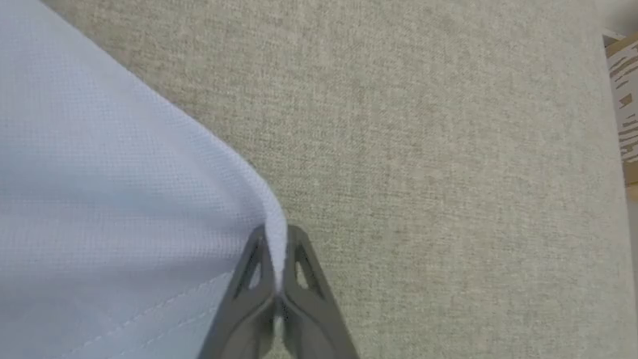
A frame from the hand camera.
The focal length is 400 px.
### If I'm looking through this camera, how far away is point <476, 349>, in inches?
5.9 in

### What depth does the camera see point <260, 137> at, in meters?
0.125 m

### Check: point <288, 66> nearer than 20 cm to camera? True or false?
True

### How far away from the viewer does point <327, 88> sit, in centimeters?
13.8 cm

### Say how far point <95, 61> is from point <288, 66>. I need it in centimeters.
5.9 cm

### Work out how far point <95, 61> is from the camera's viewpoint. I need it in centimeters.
10.0 cm

